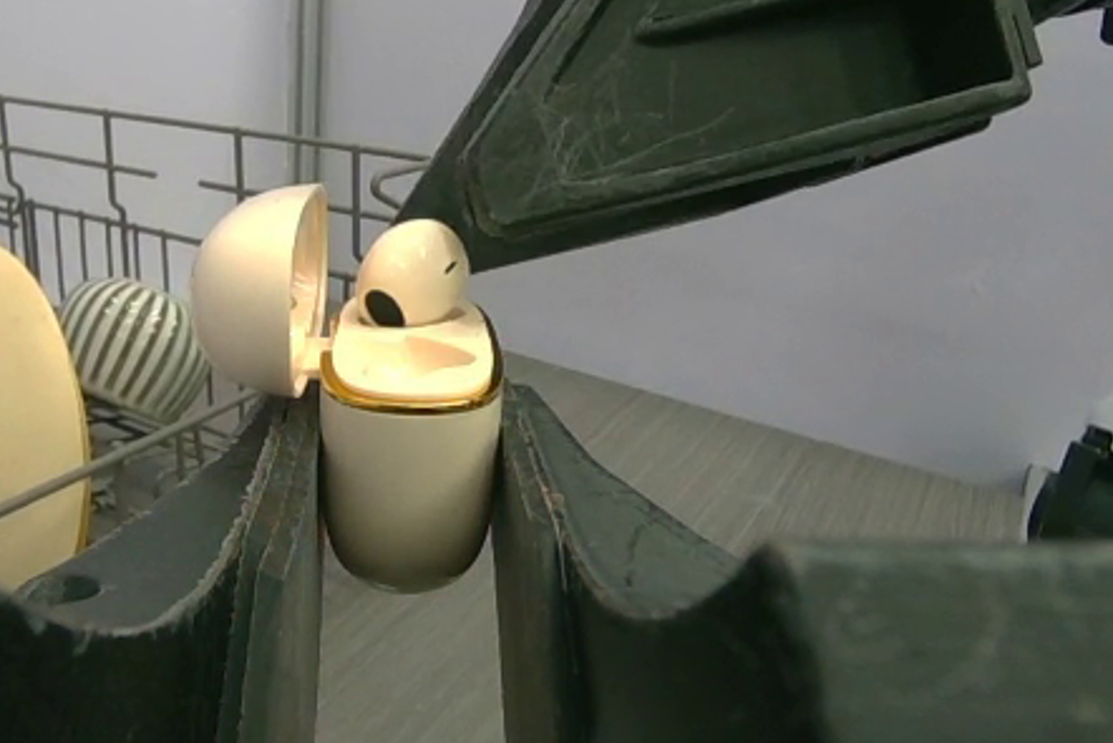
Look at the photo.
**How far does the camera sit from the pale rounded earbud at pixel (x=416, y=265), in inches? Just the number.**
5.1

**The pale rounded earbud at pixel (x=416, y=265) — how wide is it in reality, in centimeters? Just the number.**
1.5

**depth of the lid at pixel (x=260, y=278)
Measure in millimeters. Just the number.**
111

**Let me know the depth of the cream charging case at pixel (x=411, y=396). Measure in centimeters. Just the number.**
11.2

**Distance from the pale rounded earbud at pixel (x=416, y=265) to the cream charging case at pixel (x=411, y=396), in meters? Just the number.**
0.023

